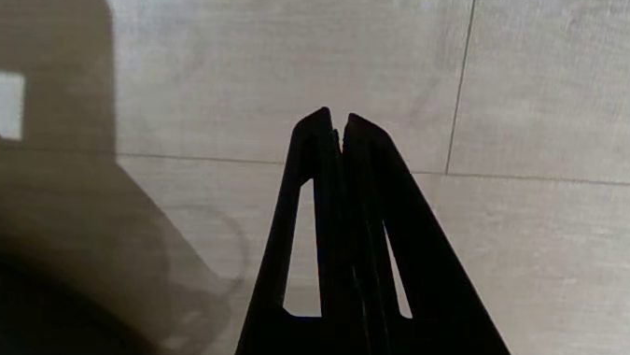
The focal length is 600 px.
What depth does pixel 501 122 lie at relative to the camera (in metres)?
0.479

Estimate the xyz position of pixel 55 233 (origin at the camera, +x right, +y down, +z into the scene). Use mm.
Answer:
(-220, 47, 504)

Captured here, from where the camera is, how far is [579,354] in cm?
56.6

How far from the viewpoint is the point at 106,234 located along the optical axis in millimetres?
506

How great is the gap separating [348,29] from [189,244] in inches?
8.75

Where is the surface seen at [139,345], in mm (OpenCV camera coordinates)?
(-161, 152, 549)

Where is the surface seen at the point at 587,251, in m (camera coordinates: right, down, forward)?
(0.232, 0.063, 0.525)

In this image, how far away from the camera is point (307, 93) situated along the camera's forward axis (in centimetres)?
46.5

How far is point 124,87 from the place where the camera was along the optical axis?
45.9 cm

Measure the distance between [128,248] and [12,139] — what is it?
129 millimetres

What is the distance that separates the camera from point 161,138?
0.476m

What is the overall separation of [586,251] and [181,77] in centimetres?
36.9

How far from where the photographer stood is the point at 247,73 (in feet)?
1.503

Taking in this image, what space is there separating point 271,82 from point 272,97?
0.012m

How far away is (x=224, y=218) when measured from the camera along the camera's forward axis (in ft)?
1.650

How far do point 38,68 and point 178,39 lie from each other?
0.366 ft

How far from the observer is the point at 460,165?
492 millimetres

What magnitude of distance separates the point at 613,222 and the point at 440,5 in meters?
0.240
